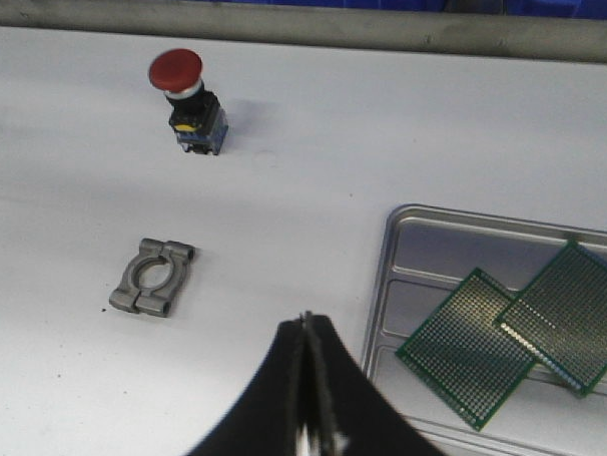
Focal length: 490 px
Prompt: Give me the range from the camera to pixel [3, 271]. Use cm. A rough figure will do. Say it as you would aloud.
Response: Thirty-six centimetres

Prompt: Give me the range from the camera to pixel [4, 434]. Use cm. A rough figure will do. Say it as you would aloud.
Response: Thirty centimetres

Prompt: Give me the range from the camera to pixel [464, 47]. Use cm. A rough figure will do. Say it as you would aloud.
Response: Forty-one centimetres

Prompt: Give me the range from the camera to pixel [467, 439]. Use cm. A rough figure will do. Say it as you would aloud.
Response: Twenty-seven centimetres

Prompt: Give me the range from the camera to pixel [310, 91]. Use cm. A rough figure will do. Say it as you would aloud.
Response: Forty-two centimetres

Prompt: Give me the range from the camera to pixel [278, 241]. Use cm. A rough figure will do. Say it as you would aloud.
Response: Thirty-five centimetres

